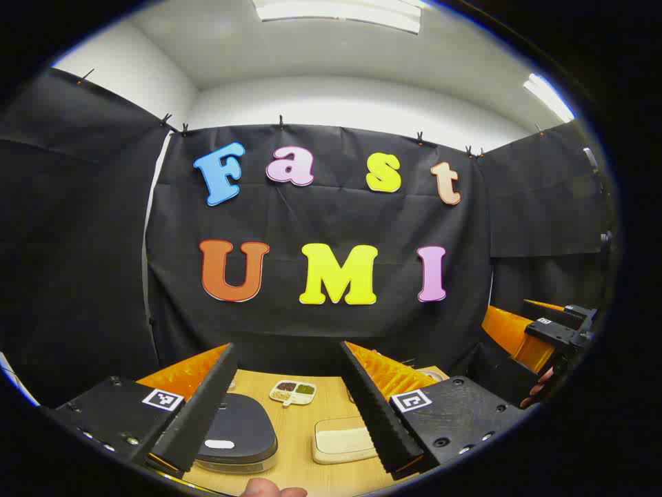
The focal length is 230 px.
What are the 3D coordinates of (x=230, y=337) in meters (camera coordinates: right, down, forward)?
(-0.413, 0.432, 0.791)

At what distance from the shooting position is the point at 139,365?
21.69 inches

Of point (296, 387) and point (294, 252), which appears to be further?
point (294, 252)

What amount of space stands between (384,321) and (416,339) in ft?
0.592

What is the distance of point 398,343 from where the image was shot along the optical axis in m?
0.858

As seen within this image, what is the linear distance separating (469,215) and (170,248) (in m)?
1.382

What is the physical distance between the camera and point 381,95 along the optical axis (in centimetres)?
113.9

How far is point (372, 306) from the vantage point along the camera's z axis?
907 millimetres

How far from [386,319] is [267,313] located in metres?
0.509

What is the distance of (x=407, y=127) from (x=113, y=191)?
5.201 ft

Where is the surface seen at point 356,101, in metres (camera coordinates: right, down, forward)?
(0.208, -1.058, 1.099)

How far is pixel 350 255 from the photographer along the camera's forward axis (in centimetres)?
92.6

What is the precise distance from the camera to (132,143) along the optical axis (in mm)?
554

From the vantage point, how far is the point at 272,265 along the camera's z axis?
869 millimetres

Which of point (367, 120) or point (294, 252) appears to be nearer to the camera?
point (294, 252)

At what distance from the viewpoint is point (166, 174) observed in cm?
80.4

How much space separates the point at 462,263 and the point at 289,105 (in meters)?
1.322

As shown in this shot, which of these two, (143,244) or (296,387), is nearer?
(296,387)

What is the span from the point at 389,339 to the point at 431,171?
908 mm

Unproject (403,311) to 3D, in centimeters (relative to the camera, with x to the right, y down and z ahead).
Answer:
(31.9, 30.4, 88.1)

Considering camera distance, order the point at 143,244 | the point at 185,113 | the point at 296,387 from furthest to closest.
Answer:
1. the point at 185,113
2. the point at 143,244
3. the point at 296,387

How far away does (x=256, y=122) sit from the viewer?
3.209 ft

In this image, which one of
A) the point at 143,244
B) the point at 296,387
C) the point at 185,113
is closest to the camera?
the point at 296,387
